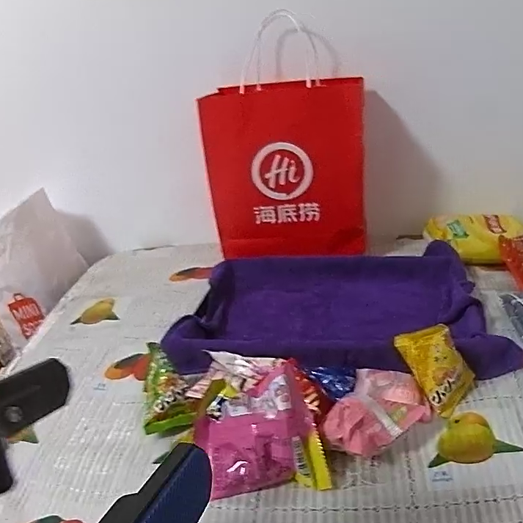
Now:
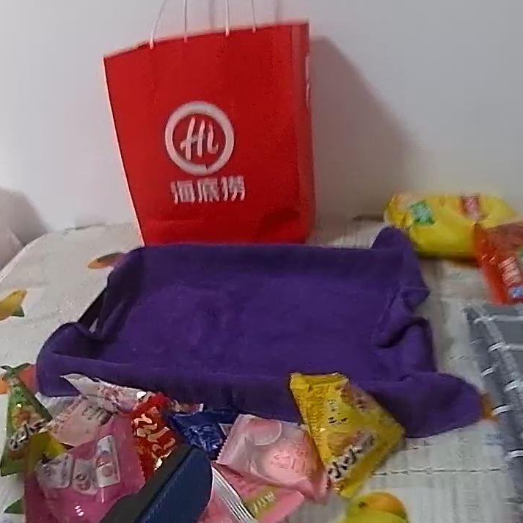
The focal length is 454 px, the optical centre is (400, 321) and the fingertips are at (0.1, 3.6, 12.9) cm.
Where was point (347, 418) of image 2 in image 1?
[447, 356]
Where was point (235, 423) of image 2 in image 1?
[358, 374]
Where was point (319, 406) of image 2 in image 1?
[426, 351]
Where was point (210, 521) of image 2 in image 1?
[365, 428]
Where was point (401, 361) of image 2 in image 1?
[468, 327]
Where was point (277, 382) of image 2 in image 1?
[385, 344]
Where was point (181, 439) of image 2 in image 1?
[319, 386]
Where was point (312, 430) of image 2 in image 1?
[418, 371]
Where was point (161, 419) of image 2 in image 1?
[301, 374]
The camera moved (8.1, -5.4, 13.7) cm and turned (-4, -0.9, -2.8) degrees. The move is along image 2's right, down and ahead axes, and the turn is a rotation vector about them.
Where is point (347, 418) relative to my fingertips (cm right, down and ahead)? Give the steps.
In image 1: (447, 356)
Lens distortion: small
With the camera's turn undone = (447, 356) rotated by (4, 0.9, 2.8) degrees = (453, 327)
Disparity in x = 453 − 347 = 106 px
Pixels from centre = 453 − 400 = 53 px
Depth = (focal length × move right − pixels from centre × move ahead) ÷ disparity = (454 × 8.1 − 53 × 13.7) ÷ 106 = (3677.4 − 726.1) ÷ 106 = 2951.3 ÷ 106 = 27.8 cm
Right of the camera = (x − centre x) × depth ÷ focal length = (347 − 400) × 27.8 ÷ 454 = -3.2 cm
Down from the camera = (y − centre y) × depth ÷ focal length = (418 − 321) × 27.8 ÷ 454 = 5.9 cm
Offset = (right, down, depth) − fingertips = (-3.2, 5.9, 27.8) − (0.1, 3.6, 12.9) = (-3.3, 2.3, 14.9) cm
Between the fingers? no
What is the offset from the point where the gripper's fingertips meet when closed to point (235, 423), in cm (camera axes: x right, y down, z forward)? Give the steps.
In image 1: (358, 374)
Lens distortion: too large to triangulate
Depth ≈ 29.9 cm
Right of the camera ≈ -11.6 cm
Down from the camera ≈ 7.2 cm
Offset = (right, down, depth) − fingertips = (-11.6, 7.2, 29.9) − (0.1, 3.6, 12.9) = (-11.7, 3.6, 17.0) cm
Between the fingers? no
